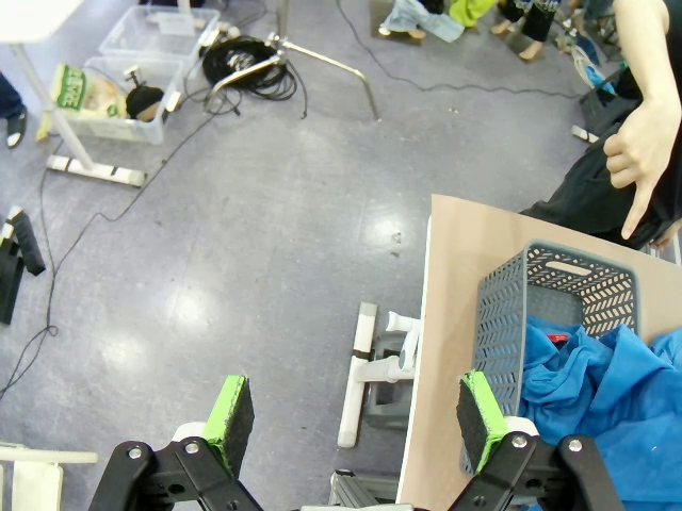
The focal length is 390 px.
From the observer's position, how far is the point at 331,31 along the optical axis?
1.790 meters

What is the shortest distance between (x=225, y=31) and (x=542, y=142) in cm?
172.5

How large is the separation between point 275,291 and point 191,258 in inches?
13.02

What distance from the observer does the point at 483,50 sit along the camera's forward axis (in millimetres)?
1955

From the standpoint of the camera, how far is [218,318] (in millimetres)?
1275

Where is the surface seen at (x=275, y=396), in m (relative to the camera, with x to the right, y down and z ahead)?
(-0.224, 0.475, 1.228)

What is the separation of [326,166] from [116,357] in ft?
3.542

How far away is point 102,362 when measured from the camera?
1.154 m

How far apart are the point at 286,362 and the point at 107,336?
657 mm

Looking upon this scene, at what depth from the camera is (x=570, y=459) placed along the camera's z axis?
8.1 centimetres

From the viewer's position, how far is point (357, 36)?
5.919 feet

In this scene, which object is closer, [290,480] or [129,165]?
[290,480]

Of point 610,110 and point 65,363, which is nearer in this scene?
point 65,363

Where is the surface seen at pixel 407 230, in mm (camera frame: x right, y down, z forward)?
(255, -96, 1493)

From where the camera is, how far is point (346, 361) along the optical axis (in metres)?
1.299

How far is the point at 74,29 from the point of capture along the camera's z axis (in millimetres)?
1652

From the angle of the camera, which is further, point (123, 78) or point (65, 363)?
point (123, 78)

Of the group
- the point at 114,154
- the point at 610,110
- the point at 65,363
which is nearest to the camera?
the point at 65,363

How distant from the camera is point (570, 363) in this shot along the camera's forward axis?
0.382 meters

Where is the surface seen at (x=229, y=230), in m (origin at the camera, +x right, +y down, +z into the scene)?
(-0.412, -0.090, 1.377)

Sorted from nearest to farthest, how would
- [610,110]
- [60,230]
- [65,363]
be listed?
[65,363]
[60,230]
[610,110]

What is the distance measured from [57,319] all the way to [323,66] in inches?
62.91

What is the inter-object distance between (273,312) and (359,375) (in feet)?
1.194
